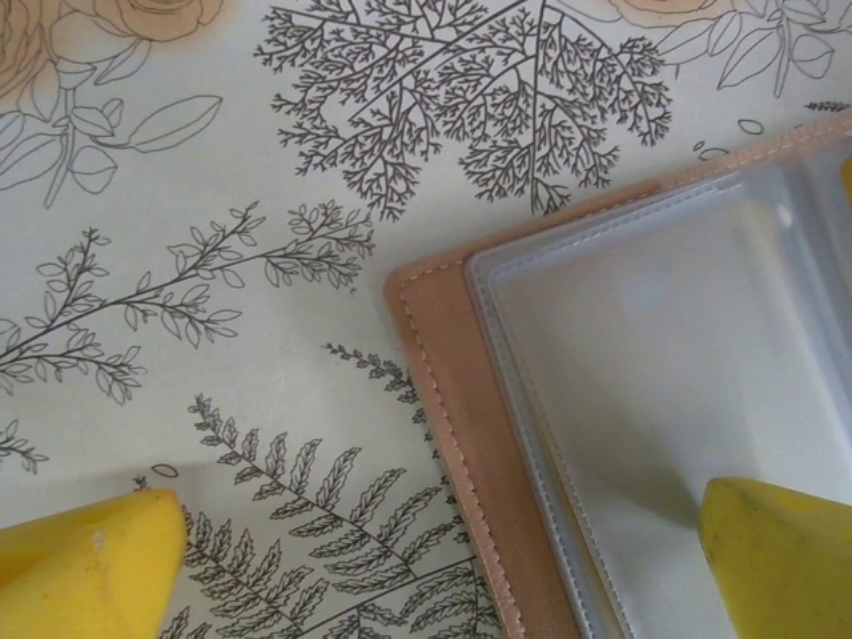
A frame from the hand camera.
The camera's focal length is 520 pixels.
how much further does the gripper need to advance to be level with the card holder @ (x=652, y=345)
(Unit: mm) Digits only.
24

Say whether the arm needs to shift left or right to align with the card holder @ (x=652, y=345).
right

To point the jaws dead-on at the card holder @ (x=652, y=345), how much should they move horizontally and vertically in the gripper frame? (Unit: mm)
right by 44, up by 21

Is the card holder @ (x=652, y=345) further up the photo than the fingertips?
yes

